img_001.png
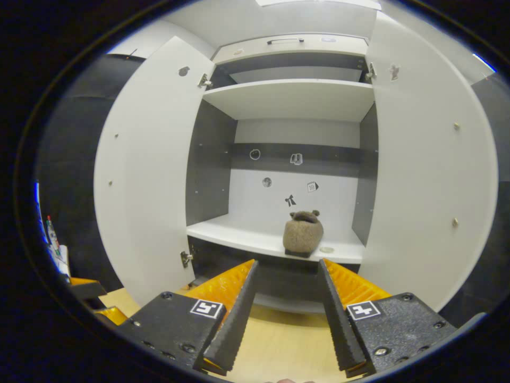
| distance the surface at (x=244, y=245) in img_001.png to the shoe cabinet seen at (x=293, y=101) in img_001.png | 472 mm |
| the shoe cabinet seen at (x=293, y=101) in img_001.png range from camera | 439 mm |
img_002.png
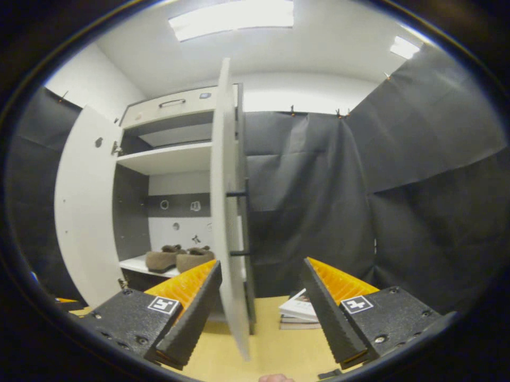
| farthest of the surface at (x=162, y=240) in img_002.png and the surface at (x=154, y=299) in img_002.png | The surface at (x=162, y=240) in img_002.png |
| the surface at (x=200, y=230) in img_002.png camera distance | 722 mm |
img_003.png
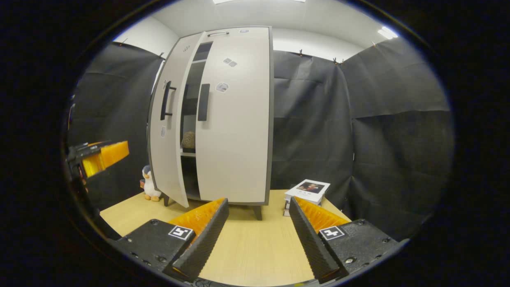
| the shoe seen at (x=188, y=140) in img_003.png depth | 432 mm |
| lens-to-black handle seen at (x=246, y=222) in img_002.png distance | 456 mm |
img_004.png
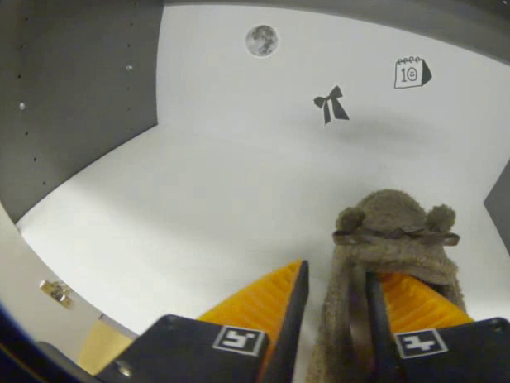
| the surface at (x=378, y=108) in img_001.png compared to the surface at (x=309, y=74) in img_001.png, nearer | The surface at (x=378, y=108) in img_001.png |
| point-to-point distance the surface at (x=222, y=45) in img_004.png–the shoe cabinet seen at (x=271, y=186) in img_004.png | 200 mm |
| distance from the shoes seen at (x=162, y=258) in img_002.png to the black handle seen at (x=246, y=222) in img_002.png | 297 mm |
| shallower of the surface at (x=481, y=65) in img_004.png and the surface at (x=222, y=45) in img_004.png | The surface at (x=481, y=65) in img_004.png |
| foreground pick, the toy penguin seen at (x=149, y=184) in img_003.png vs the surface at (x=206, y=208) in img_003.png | The surface at (x=206, y=208) in img_003.png |
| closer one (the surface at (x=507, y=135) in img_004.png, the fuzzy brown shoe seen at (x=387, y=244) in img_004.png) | The fuzzy brown shoe seen at (x=387, y=244) in img_004.png |
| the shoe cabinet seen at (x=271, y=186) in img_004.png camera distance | 299 mm |
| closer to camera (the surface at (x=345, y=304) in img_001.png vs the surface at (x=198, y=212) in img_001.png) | The surface at (x=345, y=304) in img_001.png |
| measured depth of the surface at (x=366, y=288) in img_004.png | 113 mm |
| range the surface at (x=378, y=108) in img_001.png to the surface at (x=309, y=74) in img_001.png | 354 mm |
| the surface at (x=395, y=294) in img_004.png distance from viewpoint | 100 mm |
